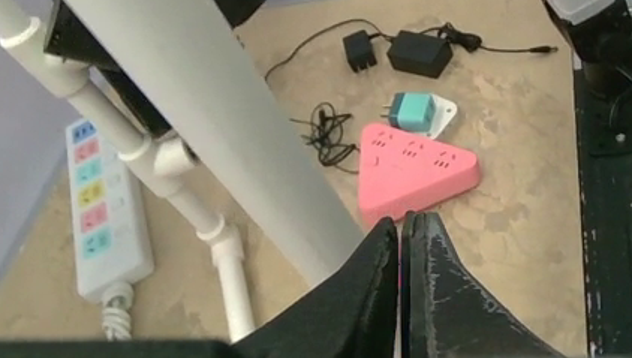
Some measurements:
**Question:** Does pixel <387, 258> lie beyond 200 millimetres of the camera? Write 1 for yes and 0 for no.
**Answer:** 0

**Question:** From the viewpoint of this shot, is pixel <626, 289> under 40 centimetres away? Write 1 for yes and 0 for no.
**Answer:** 0

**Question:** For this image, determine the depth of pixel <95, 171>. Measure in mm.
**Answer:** 898 millimetres

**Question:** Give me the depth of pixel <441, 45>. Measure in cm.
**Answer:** 78.2 centimetres

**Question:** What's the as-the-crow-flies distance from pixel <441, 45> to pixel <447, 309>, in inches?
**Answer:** 28.8 inches

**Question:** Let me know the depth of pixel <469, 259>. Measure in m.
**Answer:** 0.643 metres

